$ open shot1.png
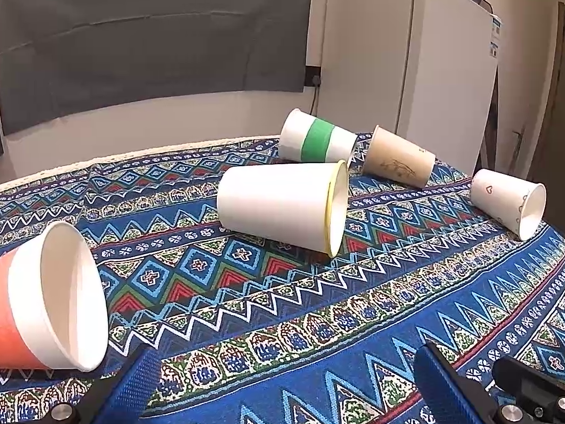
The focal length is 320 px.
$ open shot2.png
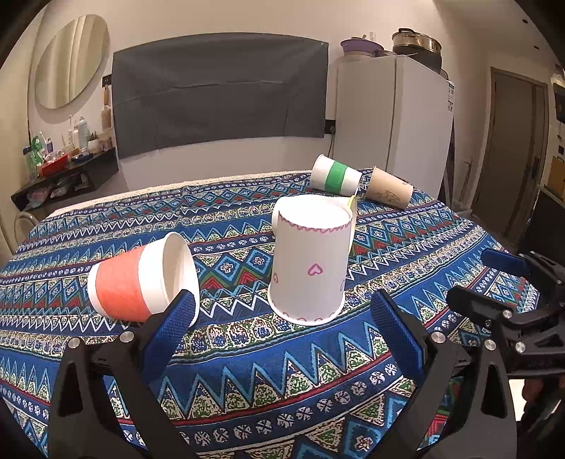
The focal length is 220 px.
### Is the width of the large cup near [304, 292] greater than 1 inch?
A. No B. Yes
B. Yes

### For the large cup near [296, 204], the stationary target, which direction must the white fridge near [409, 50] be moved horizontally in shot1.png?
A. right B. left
B. left

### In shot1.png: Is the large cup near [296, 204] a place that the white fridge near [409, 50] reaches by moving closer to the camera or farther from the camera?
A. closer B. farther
A. closer

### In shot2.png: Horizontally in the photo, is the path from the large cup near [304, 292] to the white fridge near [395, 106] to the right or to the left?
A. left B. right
B. right

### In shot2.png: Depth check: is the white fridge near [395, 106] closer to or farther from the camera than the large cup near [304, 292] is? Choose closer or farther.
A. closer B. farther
B. farther

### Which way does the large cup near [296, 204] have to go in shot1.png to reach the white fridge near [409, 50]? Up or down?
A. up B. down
A. up

